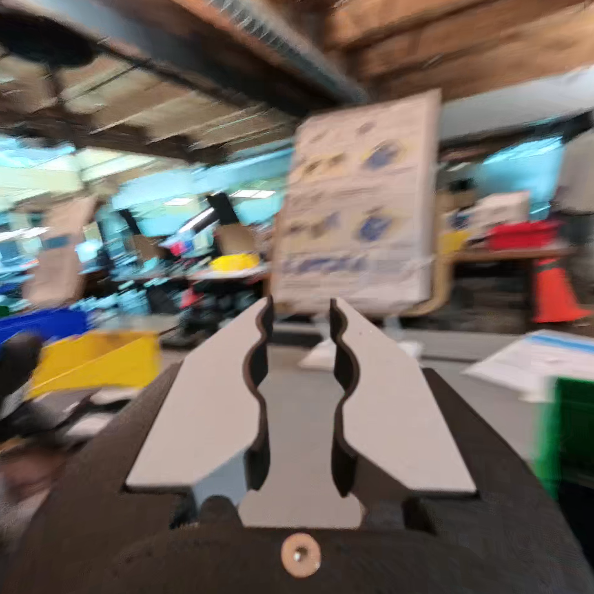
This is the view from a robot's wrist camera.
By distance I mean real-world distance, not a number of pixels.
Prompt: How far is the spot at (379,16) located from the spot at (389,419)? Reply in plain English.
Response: The spot at (379,16) and the spot at (389,419) are 5.13 metres apart.

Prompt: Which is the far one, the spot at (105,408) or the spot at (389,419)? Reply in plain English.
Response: Comparing how far the spot at (105,408) and the spot at (389,419) are from the camera, the farther is the spot at (105,408).

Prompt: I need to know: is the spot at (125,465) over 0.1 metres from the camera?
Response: no

